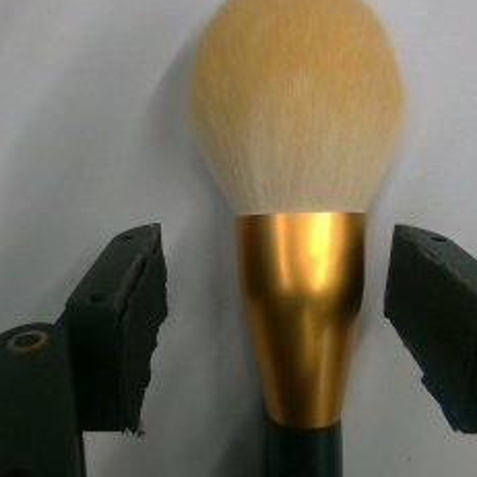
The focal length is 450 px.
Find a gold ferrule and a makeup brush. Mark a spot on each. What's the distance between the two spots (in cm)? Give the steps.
Gold ferrule: pixel (300, 248), depth ≈ 9.2 cm
Makeup brush: pixel (296, 85), depth ≈ 8.4 cm
Gap across the image ≈ 3.1 cm
Depth gap = 9.2 - 8.4 = 0.8 cm
Distance = sqrt(gap across the image^2 + depth gap^2) = sqrt(3.1^2 + 0.8^2) = 3.2 cm
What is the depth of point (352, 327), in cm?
9.7
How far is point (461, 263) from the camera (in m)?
0.078
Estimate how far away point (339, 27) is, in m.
0.086
